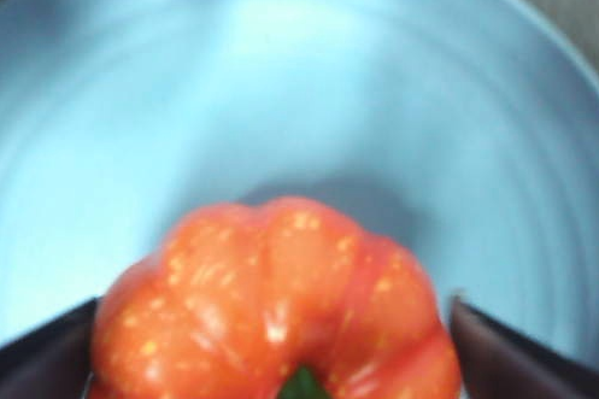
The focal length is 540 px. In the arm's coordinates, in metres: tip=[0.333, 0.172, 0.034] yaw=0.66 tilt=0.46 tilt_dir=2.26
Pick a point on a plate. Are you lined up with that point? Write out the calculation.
Plate: at (191, 63)
Going straight down, the gripper lands at: (276, 310)
Offset right in the image ≈ -0.025 m
Offset up in the image ≈ 0.069 m
Image right, in the arm's axes = (cos(yaw), sin(yaw)) = (cos(0.66), sin(0.66)) = (0.790, 0.613)
Image up, in the arm's axes = (-sin(yaw), cos(yaw)) = (-0.613, 0.790)
Move = offset right × image right + offset up × image up = -0.025 × (0.790, 0.613) + 0.069 × (-0.613, 0.790) = (-0.062, 0.039) m
New position = tip + move = (0.333, 0.172) + (-0.062, 0.039) = (0.271, 0.211) m
Length of the move = √((-0.062)² + 0.039²) = 0.073 m
Lined up (within 0.02 m)? 0.073 ≥ 0.02, so no
